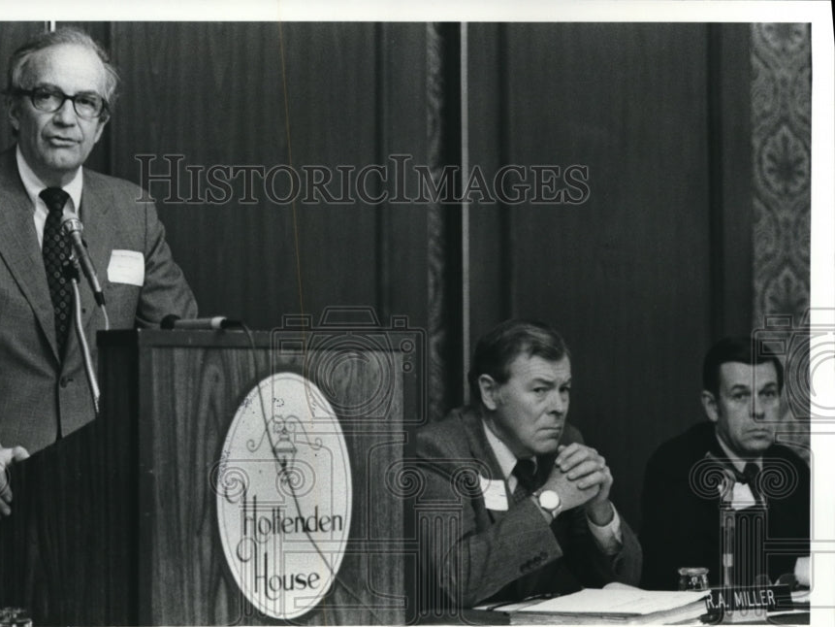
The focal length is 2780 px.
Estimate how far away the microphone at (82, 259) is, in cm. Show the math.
Edges: (67, 212), (102, 307)
Actual span across the line of sight ≈ 30.3 cm
Span in pixels = √((102 - 67)² + (307 - 212)²) = 101 px
Depth = focal length × actual span / span in pixels = 2780 × 30.3 / 101 = 834.0 cm
